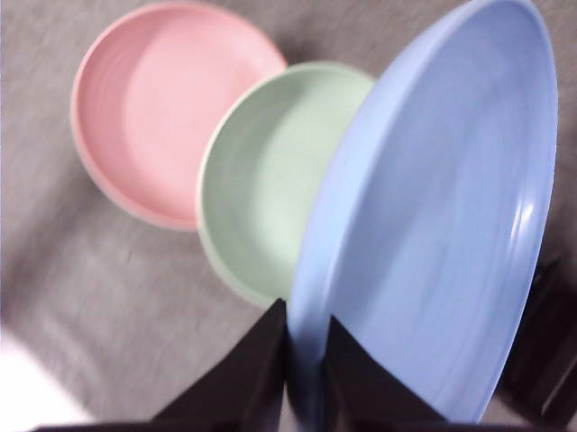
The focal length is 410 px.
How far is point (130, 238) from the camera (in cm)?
44.2
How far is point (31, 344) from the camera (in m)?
0.44
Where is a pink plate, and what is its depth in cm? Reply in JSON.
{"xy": [160, 76], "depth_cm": 36.4}
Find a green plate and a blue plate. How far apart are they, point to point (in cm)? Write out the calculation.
Green plate: pixel (275, 141), depth ≈ 30.3 cm
Blue plate: pixel (419, 252), depth ≈ 19.1 cm
Difference across the image ≈ 10.3 cm
Depth difference = 30.3 - 19.1 = 11.2 cm
Straight-line distance = sqrt(difference across the image^2 + depth difference^2) = sqrt(10.3^2 + 11.2^2) = 15.2 cm
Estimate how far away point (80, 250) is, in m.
0.45
